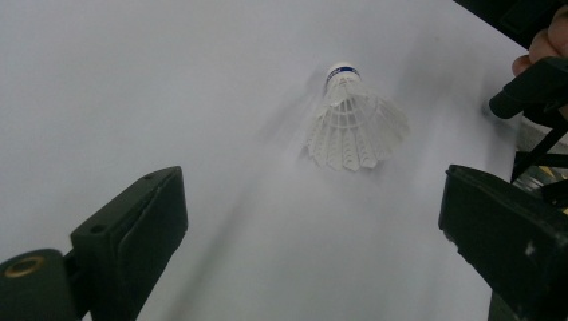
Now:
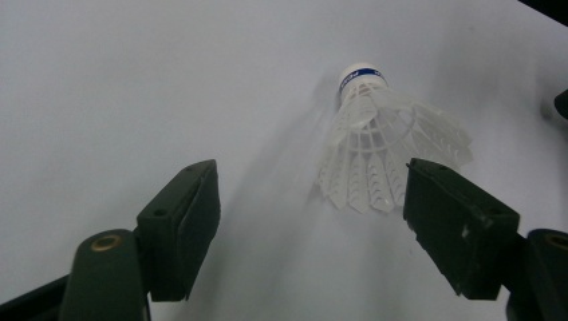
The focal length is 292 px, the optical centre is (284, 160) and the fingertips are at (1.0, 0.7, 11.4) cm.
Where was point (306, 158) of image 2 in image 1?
[298, 129]
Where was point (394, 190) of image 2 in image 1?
[360, 156]
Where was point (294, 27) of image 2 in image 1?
[295, 28]
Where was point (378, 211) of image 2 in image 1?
[348, 170]
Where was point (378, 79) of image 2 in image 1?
[354, 75]
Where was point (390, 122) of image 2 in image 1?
[361, 107]
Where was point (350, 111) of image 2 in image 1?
[331, 97]
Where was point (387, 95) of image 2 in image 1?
[358, 86]
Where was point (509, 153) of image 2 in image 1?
[451, 139]
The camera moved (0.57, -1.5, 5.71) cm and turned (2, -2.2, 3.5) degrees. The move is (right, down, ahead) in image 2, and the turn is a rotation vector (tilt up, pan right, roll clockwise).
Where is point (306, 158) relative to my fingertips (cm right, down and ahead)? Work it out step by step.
In image 1: (298, 129)
Lens distortion: small
Without the rotation = (298, 129) rotated by (-2, 2.2, -3.5) degrees = (308, 138)
Shift in y = 138 - 158 = -20 px
Pixels from centre = 138 - 160 = -22 px
Depth = (focal length * move down - pixels from centre * move ahead) / shift = (292 * (-1.5) - (-22) * 5.71) / (-20) = (-438 - (-125.62)) / (-20) = -312.38 / (-20) = 15.6 cm
Right of the camera = (x - centre x) * depth / focal length = (306 - 284) * 15.6 / 292 = 1.2 cm
Down from the camera = (y - centre y) * depth / focal length = (158 - 160) * 15.6 / 292 = -0.1 cm
Offset = (right, down, depth) - fingertips = (1.2, -0.1, 15.6) - (1.0, 0.7, 11.4) = (0.2, -0.8, 4.2) cm
Between the fingers? no
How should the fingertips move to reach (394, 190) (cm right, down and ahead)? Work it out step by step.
In image 1: (360, 156)
Lens distortion: small
Without the rotation = (360, 156) rotated by (-2, 2.2, -3.5) degrees = (372, 161)
Shift in y = 161 - 190 = -29 px
Pixels from centre = 161 - 160 = 1 px
Depth = (focal length * move down - pixels from centre * move ahead) / shift = (292 * (-1.5) - 1 * 5.71) / (-29) = (-438 - 5.71) / (-29) = -443.71 / (-29) = 15.3 cm
Right of the camera = (x - centre x) * depth / focal length = (394 - 284) * 15.3 / 292 = 5.8 cm
Down from the camera = (y - centre y) * depth / focal length = (190 - 160) * 15.3 / 292 = 1.6 cm
Offset = (right, down, depth) - fingertips = (5.8, 1.6, 15.3) - (1.0, 0.7, 11.4) = (4.8, 0.9, 3.9) cm
Between the fingers? no
